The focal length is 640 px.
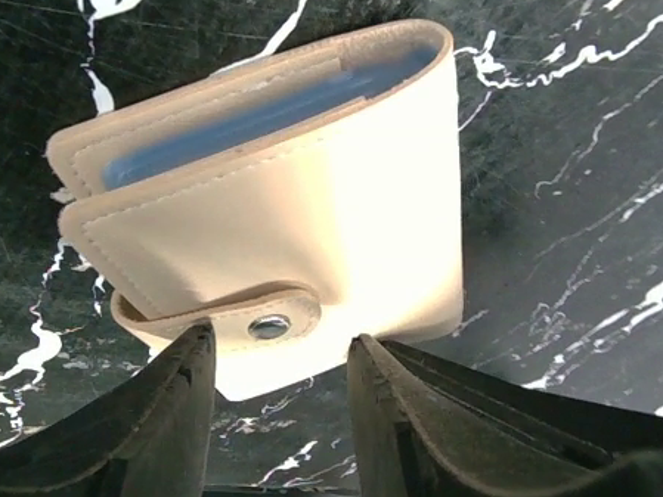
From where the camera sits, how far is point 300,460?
0.904 feet

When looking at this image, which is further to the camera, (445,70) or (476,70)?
(476,70)

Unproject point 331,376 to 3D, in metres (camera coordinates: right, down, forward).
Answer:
(0.000, 0.045, 0.223)

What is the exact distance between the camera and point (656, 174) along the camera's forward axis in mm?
185

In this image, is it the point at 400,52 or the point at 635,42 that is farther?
the point at 635,42

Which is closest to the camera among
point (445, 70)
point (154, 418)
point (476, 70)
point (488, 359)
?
point (154, 418)

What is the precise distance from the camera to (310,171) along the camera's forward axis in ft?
0.389

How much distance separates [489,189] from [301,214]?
0.205ft

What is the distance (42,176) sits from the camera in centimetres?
12.4

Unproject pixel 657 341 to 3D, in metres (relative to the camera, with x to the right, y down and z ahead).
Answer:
(0.141, 0.040, 0.283)

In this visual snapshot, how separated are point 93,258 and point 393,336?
9.0 cm

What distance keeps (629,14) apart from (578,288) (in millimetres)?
109

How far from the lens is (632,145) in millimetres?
171

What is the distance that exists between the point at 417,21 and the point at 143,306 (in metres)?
0.080

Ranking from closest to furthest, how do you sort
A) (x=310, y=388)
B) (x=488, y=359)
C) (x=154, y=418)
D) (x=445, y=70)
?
(x=154, y=418) → (x=445, y=70) → (x=310, y=388) → (x=488, y=359)

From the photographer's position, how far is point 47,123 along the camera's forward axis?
4.53 inches

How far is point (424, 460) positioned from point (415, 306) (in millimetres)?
96

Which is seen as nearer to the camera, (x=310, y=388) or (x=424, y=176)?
(x=424, y=176)

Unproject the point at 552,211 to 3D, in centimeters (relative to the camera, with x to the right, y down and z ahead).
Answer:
(6.2, -1.0, 18.4)

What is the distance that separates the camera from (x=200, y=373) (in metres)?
0.126

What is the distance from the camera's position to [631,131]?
167 mm

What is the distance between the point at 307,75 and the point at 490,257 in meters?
0.096

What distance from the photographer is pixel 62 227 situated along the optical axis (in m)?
0.113
